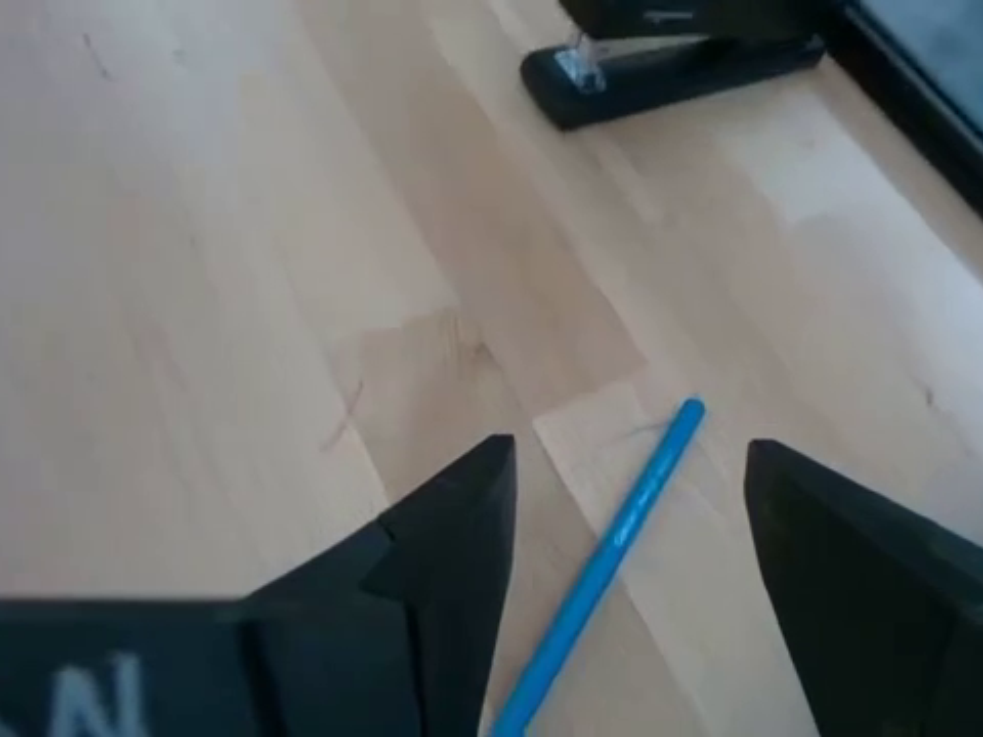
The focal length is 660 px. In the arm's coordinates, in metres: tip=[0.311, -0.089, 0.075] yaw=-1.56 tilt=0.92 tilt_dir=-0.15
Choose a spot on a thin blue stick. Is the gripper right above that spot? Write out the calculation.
Thin blue stick: pixel (607, 553)
Going straight down, the gripper lands at: (543, 591)
Error right in the picture: about 0.018 m
Error up in the picture: about 0.011 m
Picture right, in the arm's axes = (cos(yaw), sin(yaw)) = (cos(-1.56), sin(-1.56)) = (0.011, -1.000)
Picture up, in the arm's axes = (-sin(yaw), cos(yaw)) = (1.000, 0.011)
Move = error right * picture right + error up * picture up = 0.018 * (0.011, -1.000) + 0.011 * (1.000, 0.011) = (0.011, -0.018) m
Target = tip + move = (0.311, -0.089) + (0.011, -0.018) = (0.322, -0.107) m
Length of the move = sqrt(0.011^2 + (-0.018)^2) = 0.021 m
Lined up (within 0.02 m)? 0.021 >= 0.02, so no
